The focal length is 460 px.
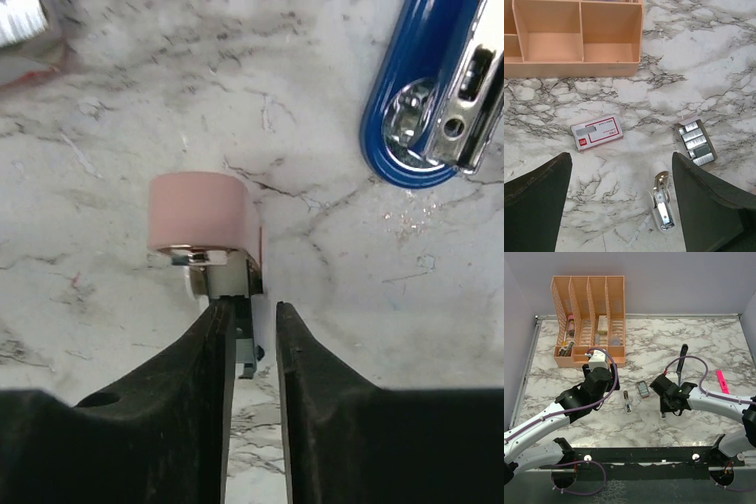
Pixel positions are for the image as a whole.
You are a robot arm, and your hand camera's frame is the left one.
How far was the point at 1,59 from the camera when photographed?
141mm

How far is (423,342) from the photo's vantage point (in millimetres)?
181

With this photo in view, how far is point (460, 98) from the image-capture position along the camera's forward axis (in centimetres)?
11.7

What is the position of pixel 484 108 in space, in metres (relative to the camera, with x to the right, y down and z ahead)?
(0.061, -0.038, 0.117)

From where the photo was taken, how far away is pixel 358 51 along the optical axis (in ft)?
0.459

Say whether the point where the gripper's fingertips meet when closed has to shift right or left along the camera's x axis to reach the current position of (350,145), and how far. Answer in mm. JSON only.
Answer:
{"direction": "right", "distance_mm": 32}

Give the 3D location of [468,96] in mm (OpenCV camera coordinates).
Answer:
(57, -41, 117)

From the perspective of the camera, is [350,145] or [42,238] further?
[42,238]

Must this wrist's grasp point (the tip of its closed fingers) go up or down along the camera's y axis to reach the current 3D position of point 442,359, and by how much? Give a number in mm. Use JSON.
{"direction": "down", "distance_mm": 25}

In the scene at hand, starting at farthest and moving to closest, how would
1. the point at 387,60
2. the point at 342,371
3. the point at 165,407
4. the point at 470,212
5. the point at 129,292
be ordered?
the point at 129,292
the point at 470,212
the point at 387,60
the point at 342,371
the point at 165,407

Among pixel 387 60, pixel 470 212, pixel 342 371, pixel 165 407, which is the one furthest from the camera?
pixel 470 212

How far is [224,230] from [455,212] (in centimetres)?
10.2

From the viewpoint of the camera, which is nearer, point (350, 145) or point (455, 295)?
point (350, 145)

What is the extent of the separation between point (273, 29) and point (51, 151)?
0.085 meters

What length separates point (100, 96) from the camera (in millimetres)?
151

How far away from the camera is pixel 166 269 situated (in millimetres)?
176

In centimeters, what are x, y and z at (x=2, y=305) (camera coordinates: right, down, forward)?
(-10.1, 2.2, 18.7)

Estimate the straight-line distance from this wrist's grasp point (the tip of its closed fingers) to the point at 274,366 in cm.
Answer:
5.2

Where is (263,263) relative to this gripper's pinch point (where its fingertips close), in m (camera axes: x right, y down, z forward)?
(0.004, -0.016, 0.022)

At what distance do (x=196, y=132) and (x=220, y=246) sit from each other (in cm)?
7.3

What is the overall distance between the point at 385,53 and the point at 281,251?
75 millimetres

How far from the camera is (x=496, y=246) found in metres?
0.162

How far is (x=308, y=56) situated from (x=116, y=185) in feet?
0.257

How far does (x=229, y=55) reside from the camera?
0.470 feet

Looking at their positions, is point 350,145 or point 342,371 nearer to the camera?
point 342,371

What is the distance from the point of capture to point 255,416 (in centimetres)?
20.3
